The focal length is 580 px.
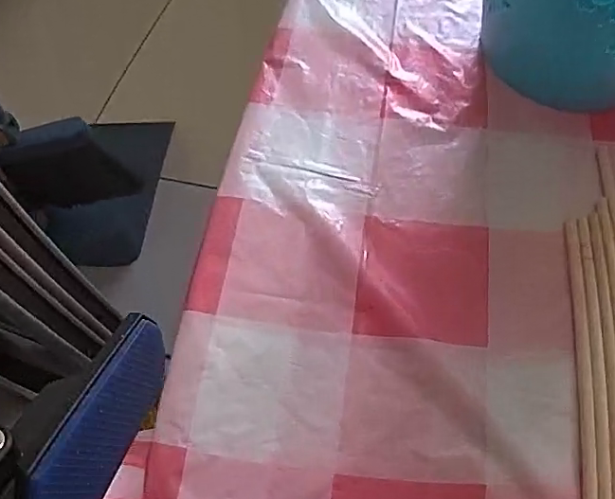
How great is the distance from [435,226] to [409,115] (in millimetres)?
64

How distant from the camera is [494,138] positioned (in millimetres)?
270

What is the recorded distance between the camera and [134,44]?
0.951 m

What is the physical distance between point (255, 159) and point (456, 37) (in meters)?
0.136

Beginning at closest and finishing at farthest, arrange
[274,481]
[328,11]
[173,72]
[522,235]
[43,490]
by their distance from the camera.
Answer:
1. [43,490]
2. [274,481]
3. [522,235]
4. [328,11]
5. [173,72]

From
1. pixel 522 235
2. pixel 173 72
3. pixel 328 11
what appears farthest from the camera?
pixel 173 72

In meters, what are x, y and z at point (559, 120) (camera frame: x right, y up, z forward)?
(0.128, 0.064, 0.272)

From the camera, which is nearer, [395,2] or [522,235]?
[522,235]

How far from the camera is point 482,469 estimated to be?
0.650ft

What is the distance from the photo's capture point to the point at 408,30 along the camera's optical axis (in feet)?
1.014

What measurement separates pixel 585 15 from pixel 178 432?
0.785 ft

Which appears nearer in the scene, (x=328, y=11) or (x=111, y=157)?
(x=328, y=11)

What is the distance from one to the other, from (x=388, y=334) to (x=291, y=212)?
0.230 feet

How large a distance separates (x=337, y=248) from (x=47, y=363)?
519 millimetres

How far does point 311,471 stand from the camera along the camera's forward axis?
204 millimetres

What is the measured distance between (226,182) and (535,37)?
160 millimetres

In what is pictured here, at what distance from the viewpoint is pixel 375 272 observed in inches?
9.54

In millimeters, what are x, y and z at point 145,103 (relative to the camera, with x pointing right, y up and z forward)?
(-263, 223, 885)

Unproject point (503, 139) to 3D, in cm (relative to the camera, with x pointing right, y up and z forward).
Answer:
(9.5, 5.3, 27.0)

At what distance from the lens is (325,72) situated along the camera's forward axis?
298 mm

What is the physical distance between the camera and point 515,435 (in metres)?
0.203

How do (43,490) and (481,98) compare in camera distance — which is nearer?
(43,490)

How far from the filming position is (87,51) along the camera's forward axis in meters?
0.958
